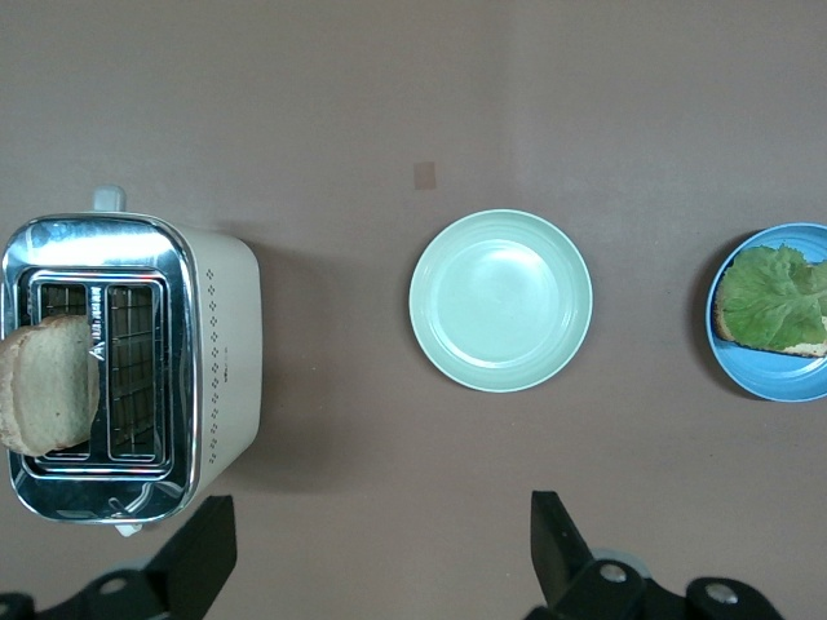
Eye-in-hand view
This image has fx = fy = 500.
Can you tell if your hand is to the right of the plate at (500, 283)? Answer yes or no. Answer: No.
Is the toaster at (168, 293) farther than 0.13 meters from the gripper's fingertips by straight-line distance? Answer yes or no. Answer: Yes.
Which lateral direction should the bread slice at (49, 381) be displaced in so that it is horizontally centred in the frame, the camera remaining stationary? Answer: Right.
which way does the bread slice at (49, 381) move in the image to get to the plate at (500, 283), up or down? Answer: Up.
